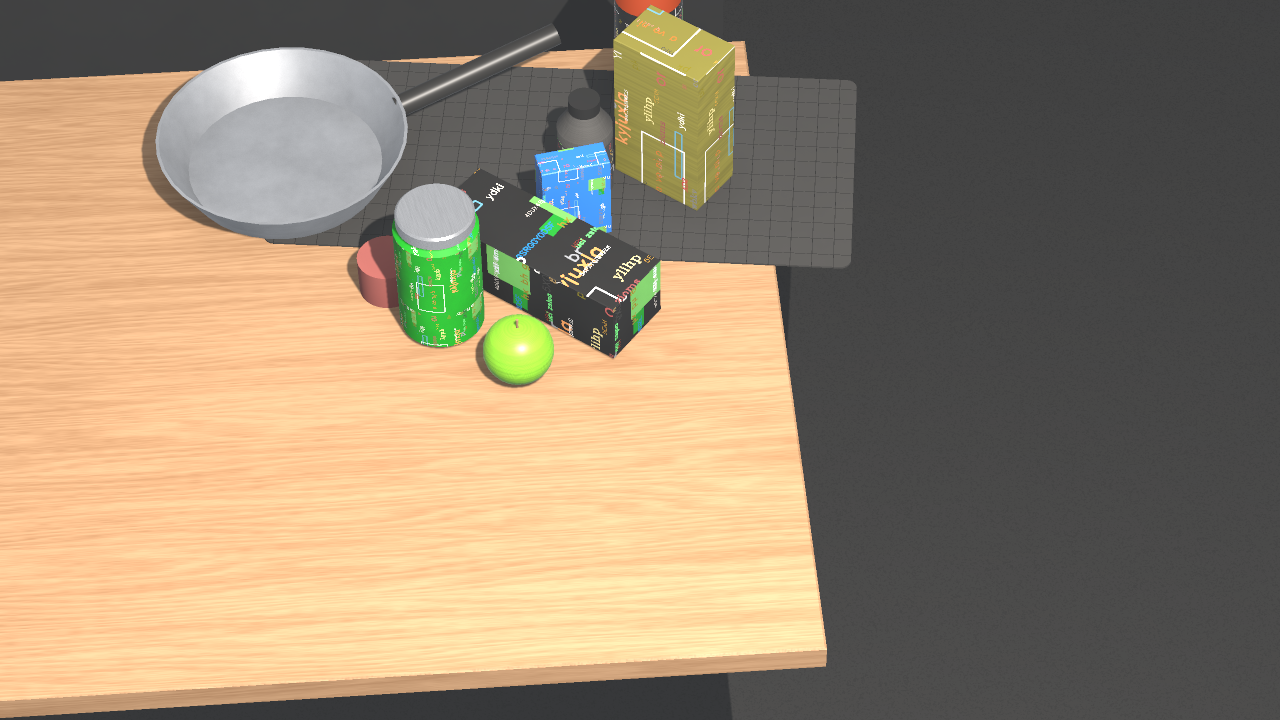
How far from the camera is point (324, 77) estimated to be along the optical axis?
325.4cm

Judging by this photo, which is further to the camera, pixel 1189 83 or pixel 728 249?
pixel 1189 83

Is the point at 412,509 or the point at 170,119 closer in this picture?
the point at 412,509

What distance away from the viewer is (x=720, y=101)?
121.88 inches

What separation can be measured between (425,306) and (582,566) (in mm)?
296

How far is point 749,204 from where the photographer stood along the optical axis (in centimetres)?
316.9

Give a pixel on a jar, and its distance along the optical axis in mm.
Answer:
(438, 265), 2965 mm

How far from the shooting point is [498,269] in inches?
120.47

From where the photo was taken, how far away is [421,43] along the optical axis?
373.6cm

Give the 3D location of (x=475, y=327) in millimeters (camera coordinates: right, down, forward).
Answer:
(-151, -30, 3050)

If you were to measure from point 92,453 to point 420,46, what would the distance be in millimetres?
914

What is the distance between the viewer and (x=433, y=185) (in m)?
2.989

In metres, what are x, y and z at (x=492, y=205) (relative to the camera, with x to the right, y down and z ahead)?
(-0.136, -0.143, 3.077)

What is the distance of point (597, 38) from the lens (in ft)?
12.301

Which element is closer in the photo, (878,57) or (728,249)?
(728,249)

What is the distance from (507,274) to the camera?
10.027ft

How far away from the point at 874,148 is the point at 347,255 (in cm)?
137.6

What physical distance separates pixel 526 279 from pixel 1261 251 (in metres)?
1.494
